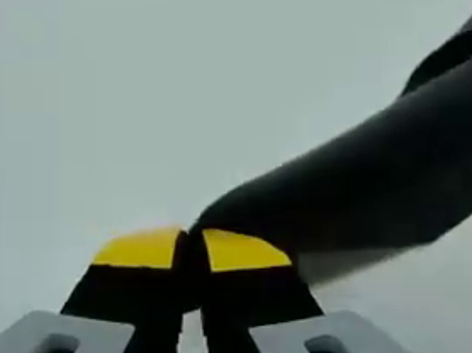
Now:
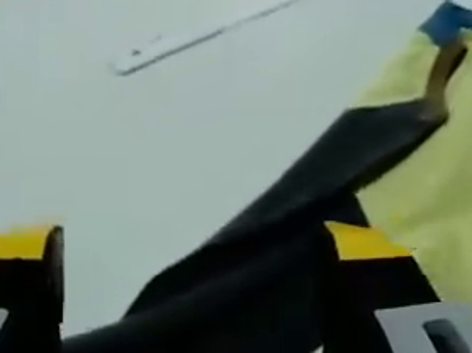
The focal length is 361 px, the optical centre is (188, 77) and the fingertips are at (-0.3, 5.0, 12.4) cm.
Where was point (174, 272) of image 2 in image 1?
[434, 59]
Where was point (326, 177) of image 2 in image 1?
out of view
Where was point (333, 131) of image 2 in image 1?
out of view
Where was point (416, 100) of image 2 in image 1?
out of view
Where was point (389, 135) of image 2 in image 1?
out of view
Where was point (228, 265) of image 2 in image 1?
out of view
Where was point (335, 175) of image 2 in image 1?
out of view
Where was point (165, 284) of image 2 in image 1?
[428, 70]
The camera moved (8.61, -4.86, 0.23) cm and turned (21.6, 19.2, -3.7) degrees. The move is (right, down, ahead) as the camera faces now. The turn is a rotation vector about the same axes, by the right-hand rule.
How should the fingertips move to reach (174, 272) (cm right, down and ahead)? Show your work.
In image 1: (434, 59)
Lens distortion: too large to triangulate
Depth ≈ 18.8 cm
Right of the camera ≈ -0.8 cm
Down from the camera ≈ 11.3 cm
From the fingertips = (right, down, depth) - fingertips = (-0.8, 11.3, 18.8) - (-0.3, 5.0, 12.4) = (-0.5, 6.3, 6.4) cm
Would the fingertips close on that exact spot? no
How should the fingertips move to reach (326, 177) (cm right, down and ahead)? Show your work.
In image 1: out of view, so can't triangulate
Depth ≈ 21.7 cm
Right of the camera ≈ 9.0 cm
Down from the camera ≈ 6.5 cm
From the fingertips = (right, down, depth) - fingertips = (9.0, 6.5, 21.7) - (-0.3, 5.0, 12.4) = (9.3, 1.5, 9.3) cm
Would the fingertips close on that exact spot? no
